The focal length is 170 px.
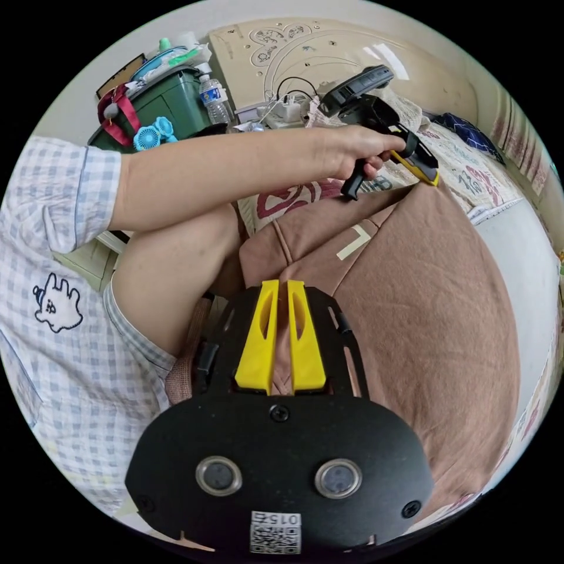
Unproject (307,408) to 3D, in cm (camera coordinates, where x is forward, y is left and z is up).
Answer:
(4.6, -0.9, -3.9)

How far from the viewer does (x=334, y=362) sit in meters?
0.066

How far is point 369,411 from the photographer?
0.042 metres

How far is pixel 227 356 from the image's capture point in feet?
0.229

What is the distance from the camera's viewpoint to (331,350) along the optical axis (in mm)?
72

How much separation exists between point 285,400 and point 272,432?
12 millimetres

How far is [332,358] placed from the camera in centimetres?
6.8

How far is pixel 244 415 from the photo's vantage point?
44mm

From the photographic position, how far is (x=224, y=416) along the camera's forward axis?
0.043m

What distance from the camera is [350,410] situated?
0.043 metres

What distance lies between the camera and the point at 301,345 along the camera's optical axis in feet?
0.244

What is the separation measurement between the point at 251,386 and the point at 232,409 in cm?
1.5

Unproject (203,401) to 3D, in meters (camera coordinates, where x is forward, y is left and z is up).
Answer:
(0.047, 0.027, -0.040)

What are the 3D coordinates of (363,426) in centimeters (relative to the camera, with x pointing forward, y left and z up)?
(3.8, -2.7, -4.4)
